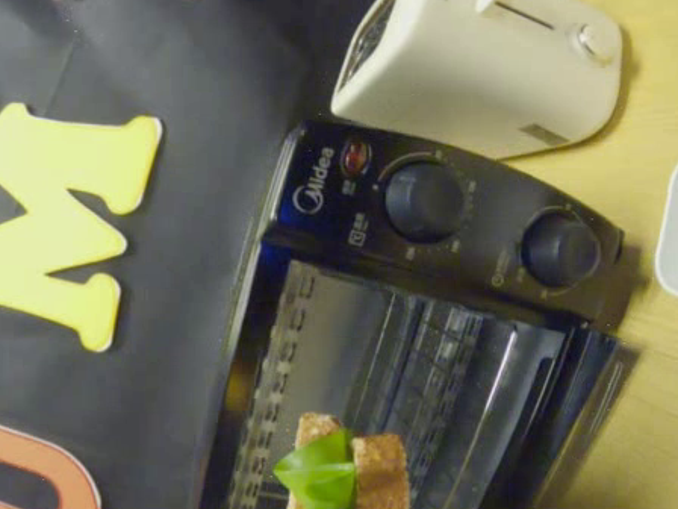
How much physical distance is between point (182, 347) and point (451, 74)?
0.512 m

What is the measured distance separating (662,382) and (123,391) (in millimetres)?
637

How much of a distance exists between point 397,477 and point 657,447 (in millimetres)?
178

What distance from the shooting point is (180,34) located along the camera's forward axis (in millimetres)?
595

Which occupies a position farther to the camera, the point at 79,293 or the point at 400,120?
the point at 79,293

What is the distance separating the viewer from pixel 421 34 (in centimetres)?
25.3

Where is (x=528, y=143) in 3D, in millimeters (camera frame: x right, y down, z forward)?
(149, -105, 358)

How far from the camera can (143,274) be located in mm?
614

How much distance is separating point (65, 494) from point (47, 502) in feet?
0.152

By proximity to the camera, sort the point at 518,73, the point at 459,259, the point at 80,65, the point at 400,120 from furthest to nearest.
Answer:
the point at 80,65 > the point at 400,120 > the point at 518,73 > the point at 459,259

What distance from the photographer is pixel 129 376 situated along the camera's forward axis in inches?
23.95

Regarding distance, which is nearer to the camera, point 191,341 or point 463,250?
point 463,250

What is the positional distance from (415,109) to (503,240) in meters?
0.202

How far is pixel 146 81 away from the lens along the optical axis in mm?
598

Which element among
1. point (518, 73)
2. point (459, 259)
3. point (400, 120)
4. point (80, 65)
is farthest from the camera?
point (80, 65)

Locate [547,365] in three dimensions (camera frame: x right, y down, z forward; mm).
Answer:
(113, 64, 238)

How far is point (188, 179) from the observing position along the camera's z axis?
613mm

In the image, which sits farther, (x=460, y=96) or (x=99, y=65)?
(x=99, y=65)

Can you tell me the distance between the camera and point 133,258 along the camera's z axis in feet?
2.011

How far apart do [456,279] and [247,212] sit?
0.454m

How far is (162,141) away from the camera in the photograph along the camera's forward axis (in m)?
0.607

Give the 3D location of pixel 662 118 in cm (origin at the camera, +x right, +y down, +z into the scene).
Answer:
(20.3, -10.9, 24.9)

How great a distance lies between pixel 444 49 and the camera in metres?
0.260
